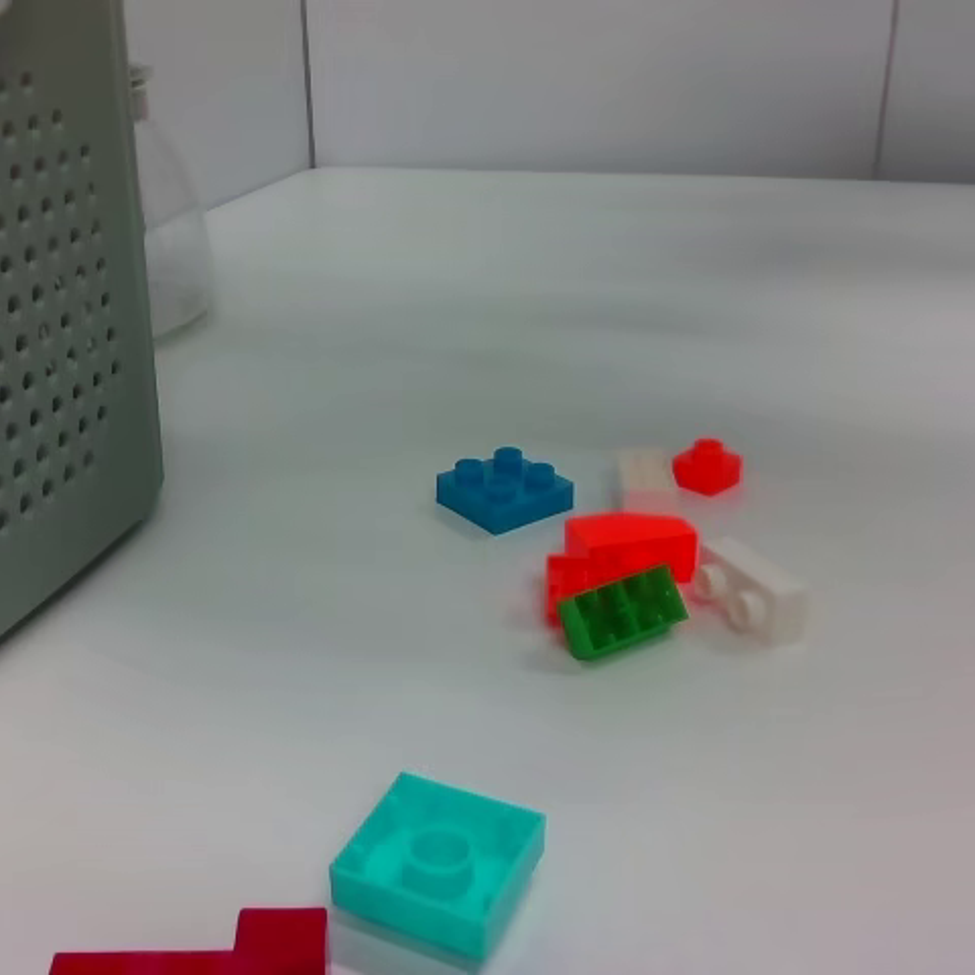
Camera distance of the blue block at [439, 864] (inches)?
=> I'd estimate 9.3 inches.
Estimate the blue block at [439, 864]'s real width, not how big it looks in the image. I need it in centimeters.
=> The blue block at [439, 864]: about 3.3 centimeters.
